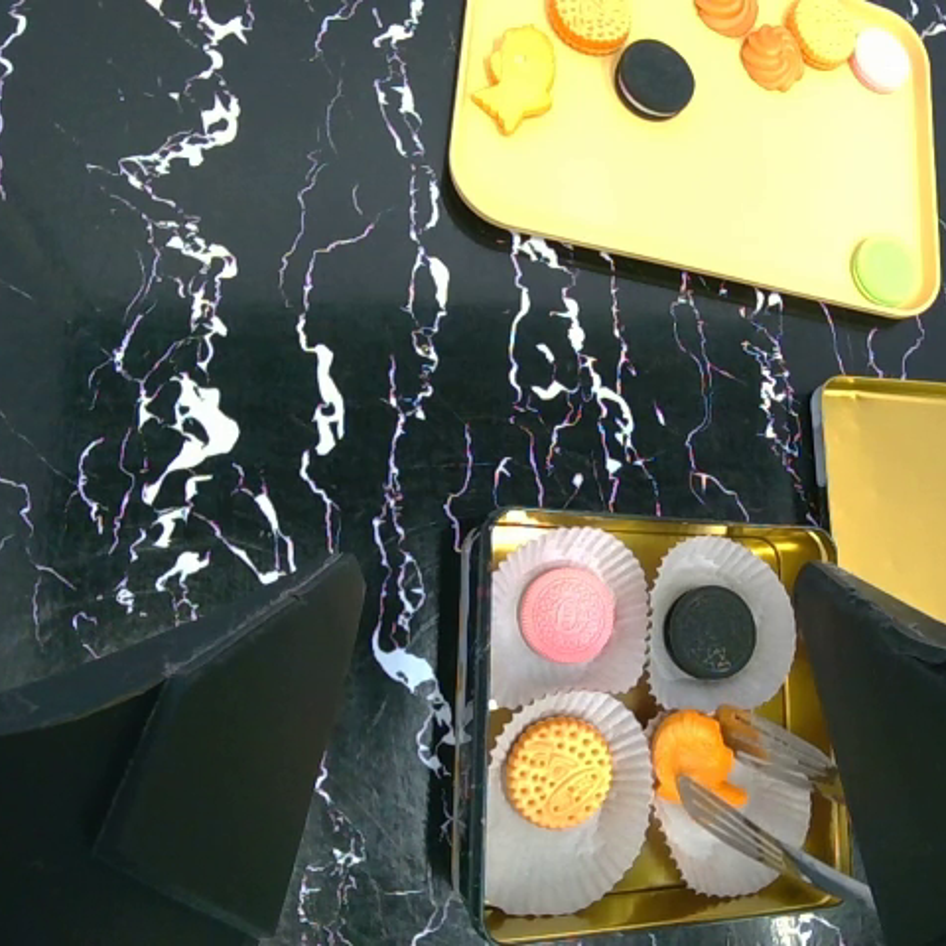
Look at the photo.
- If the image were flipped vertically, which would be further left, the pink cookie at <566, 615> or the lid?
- The pink cookie.
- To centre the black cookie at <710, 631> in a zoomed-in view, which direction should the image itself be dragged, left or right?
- Left.
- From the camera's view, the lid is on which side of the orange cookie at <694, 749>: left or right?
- Right.
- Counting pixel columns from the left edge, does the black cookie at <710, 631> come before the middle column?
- No.
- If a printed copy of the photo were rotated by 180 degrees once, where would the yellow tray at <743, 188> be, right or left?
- Left.
